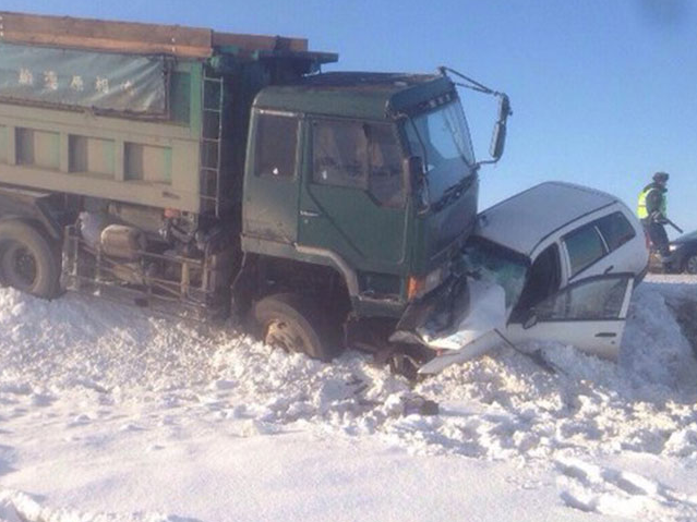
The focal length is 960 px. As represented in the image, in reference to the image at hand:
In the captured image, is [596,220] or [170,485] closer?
[170,485]

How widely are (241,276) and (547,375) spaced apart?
10.1 feet

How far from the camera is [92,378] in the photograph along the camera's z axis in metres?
8.84

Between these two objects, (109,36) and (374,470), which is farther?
(109,36)

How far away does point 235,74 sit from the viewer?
9.31 meters

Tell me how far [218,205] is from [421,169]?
2.21m

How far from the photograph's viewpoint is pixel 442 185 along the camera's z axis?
8.89 m

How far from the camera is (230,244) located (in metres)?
9.66

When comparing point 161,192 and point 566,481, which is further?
point 161,192

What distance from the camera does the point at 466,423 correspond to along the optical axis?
23.9ft

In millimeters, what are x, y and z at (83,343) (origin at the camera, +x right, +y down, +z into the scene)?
(-2693, 842, 9761)

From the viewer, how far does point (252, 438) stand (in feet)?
22.1

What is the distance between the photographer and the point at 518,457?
6450 millimetres

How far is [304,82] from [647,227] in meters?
10.4

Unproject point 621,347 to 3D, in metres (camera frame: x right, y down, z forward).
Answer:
(2.89, 0.91, 10.19)

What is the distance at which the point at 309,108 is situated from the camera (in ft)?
28.8

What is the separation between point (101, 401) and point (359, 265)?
2.54 m

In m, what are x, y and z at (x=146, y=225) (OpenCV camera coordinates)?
(-2.07, -0.37, 9.82)

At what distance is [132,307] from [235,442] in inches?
165

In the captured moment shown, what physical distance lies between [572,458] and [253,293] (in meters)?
4.20

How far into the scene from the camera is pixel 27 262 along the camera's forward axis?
35.2 ft
